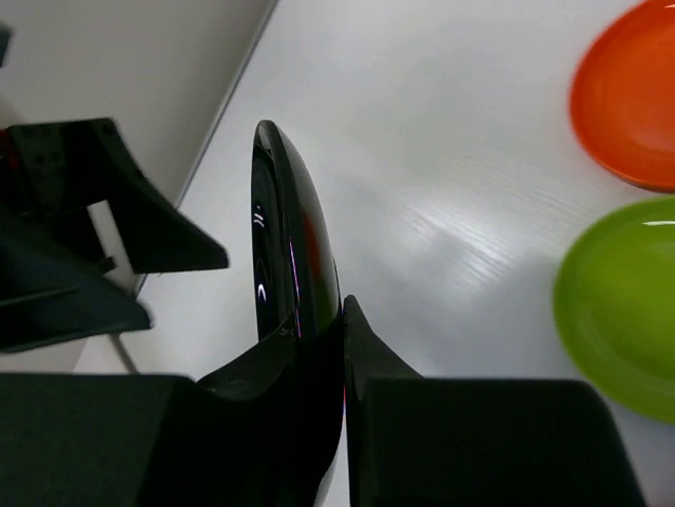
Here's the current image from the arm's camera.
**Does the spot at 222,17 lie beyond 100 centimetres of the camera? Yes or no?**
no

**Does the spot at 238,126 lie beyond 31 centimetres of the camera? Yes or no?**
yes

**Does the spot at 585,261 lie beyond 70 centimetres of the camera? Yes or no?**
no

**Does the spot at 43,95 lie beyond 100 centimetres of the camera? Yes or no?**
no

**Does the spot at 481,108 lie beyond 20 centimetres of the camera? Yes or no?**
yes

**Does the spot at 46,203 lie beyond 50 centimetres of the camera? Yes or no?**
no

